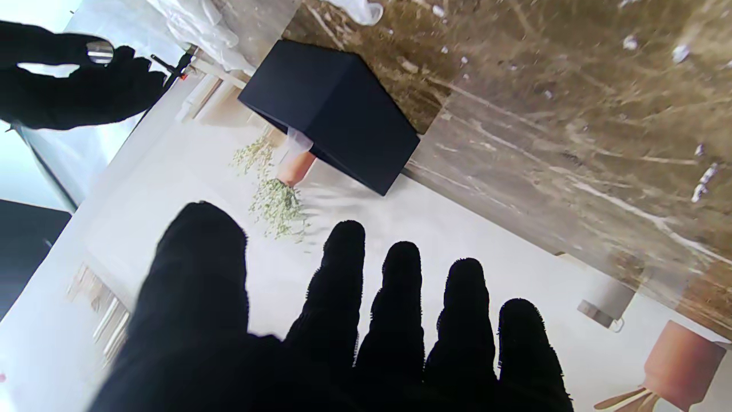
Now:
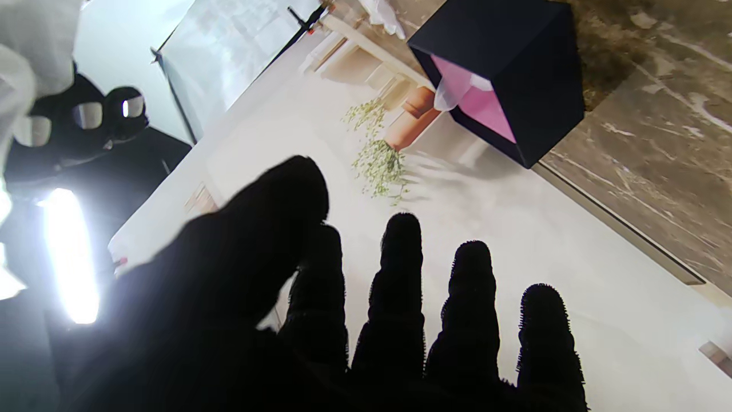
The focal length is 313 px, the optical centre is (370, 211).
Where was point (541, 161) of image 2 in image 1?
[418, 174]
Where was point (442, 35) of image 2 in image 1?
[263, 90]
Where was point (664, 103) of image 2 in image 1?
[460, 127]
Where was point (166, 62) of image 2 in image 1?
[25, 128]
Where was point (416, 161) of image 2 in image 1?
[311, 194]
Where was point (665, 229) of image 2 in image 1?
[517, 218]
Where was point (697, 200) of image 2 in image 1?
[522, 195]
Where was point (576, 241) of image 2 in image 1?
[464, 238]
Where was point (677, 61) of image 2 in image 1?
[447, 96]
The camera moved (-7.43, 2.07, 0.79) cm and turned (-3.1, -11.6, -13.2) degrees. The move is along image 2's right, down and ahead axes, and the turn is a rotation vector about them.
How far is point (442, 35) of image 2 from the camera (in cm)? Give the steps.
Match in image 1: (263, 90)
Lens distortion: small
With the camera's turn undone = (263, 90) rotated by (3.1, 11.6, 13.2) degrees = (359, 61)
Parallax in x = 359 − 442 = -83 px
Pixels from centre = 359 − 370 = -11 px
Depth = (focal length × move right − pixels from centre × move ahead) ÷ parallax = (313 × (-7.43) − (-11) × 0.79) ÷ (-83) = (-2325.59 − (-8.69)) ÷ (-83) = -2316.9 ÷ (-83) = 27.9 cm
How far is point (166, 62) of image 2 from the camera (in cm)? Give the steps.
Match in image 1: (25, 128)
Lens distortion: too large to triangulate
Depth by eye ≈ 226.9 cm
